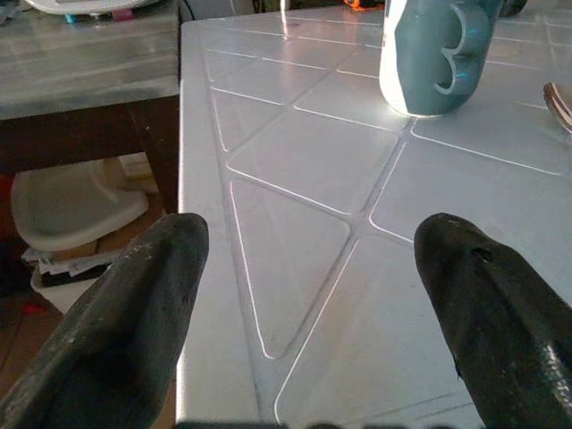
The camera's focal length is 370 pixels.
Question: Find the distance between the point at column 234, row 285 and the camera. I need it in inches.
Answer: 6.4

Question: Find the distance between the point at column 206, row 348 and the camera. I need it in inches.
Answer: 5.4

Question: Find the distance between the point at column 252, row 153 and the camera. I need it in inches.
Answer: 10.0

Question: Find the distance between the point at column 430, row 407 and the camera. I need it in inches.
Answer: 4.6

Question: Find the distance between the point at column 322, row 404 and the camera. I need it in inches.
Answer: 4.7

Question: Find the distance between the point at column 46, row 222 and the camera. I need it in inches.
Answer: 34.0

